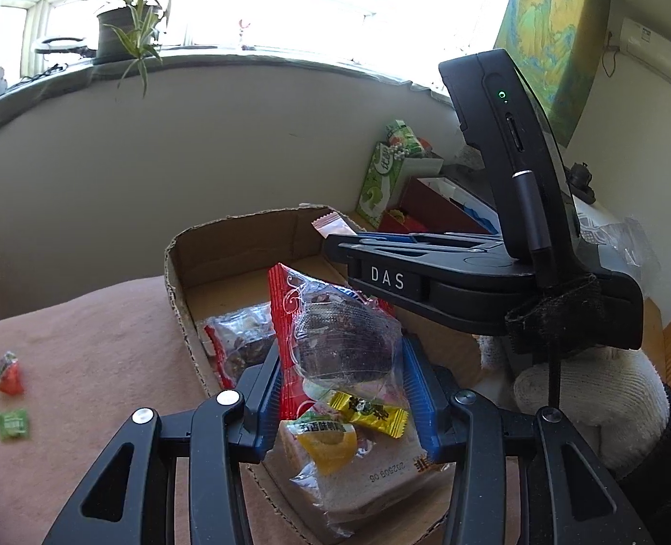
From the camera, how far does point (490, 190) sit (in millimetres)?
909

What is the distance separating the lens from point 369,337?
0.105m

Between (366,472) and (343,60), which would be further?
(343,60)

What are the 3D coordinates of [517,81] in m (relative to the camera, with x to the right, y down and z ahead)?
(0.059, -0.063, 0.068)

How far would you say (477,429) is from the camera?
6.0cm

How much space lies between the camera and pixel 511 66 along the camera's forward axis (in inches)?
2.69

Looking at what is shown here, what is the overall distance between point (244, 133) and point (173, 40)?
2.711ft

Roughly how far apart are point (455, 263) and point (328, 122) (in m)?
0.692

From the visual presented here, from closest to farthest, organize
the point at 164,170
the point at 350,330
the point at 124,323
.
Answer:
the point at 350,330 → the point at 124,323 → the point at 164,170

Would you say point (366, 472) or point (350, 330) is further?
point (366, 472)

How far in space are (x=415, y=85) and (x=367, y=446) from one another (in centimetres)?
86.1

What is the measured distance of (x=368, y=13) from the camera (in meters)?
1.097

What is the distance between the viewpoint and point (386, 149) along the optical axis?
768 mm

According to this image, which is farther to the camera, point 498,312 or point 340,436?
point 340,436

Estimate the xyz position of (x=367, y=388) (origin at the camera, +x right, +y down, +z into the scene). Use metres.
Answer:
(0.011, 0.040, 0.098)

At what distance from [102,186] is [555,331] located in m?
0.696

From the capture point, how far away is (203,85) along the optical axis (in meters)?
0.456

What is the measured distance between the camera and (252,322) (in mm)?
205

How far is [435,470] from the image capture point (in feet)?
0.456

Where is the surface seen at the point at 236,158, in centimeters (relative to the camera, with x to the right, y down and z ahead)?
(-22.5, -25.6, 61.0)

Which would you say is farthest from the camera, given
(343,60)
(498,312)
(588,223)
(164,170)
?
(343,60)

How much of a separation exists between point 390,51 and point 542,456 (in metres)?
1.846

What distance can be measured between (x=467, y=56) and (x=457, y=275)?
3.16 inches
